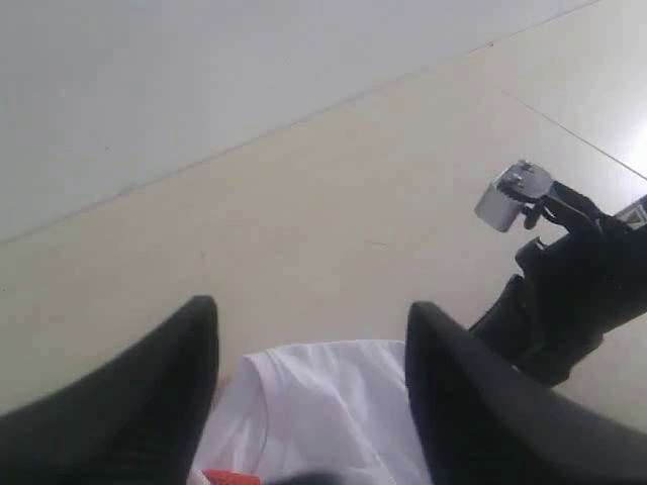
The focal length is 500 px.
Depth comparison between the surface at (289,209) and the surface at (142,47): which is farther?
The surface at (289,209) is further.

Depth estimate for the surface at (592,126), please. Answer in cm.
The surface at (592,126) sits about 78.6 cm away.

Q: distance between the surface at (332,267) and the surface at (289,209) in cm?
approx 9.2 cm

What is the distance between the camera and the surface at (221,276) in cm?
Its depth is about 49.6 cm.

